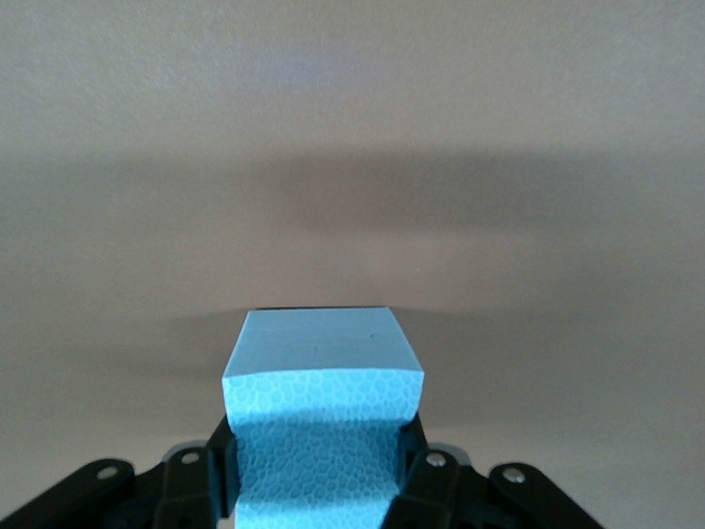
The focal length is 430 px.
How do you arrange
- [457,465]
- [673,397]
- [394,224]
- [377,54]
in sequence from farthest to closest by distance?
1. [673,397]
2. [394,224]
3. [377,54]
4. [457,465]

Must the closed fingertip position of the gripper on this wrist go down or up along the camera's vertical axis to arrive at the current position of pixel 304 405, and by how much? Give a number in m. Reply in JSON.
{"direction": "up", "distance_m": 0.018}

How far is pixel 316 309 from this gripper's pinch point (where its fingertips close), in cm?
4.6

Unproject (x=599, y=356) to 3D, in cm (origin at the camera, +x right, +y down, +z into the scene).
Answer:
(11.4, 4.2, 19.7)

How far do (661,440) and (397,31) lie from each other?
23.2cm

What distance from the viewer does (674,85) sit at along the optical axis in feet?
0.53

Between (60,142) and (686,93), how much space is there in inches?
9.35

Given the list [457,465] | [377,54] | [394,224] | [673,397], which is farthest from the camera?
[673,397]

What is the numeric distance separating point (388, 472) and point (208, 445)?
0.06 meters

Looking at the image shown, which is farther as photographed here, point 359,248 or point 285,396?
point 359,248

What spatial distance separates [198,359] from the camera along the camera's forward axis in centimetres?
18.8

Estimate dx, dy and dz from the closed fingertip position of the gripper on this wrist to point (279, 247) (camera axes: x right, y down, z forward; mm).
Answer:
(-20, -67, 10)

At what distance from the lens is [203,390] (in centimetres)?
19.3

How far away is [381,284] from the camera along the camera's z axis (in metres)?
0.18

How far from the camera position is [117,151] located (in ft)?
0.52

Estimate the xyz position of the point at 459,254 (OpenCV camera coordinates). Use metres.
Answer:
(0.044, -0.005, 0.178)

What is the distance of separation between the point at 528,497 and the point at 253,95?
0.15 m

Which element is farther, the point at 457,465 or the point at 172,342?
the point at 172,342

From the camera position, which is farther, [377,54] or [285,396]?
[377,54]

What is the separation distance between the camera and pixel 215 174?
16.3 centimetres

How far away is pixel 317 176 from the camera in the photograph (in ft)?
0.54

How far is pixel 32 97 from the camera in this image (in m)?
0.15

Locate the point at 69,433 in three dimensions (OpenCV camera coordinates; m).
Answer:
(-0.134, 0.078, 0.198)

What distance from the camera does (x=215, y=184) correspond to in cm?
16.5

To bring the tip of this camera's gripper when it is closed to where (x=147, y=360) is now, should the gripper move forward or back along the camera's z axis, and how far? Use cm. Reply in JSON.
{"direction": "forward", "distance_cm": 2.4}

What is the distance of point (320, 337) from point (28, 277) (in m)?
0.12

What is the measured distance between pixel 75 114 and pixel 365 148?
107 millimetres
